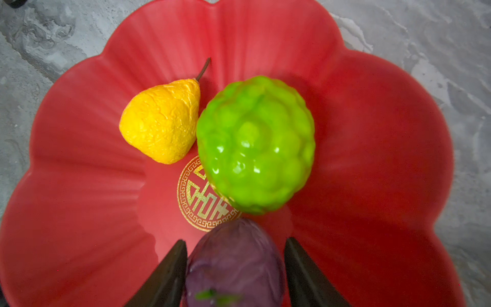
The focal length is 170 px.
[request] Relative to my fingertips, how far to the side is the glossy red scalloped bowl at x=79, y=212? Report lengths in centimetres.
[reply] left 11.7 cm
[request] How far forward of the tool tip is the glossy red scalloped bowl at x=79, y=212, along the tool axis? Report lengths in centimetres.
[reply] 3.7 cm
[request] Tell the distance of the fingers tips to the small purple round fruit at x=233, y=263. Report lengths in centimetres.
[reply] 1.3 cm
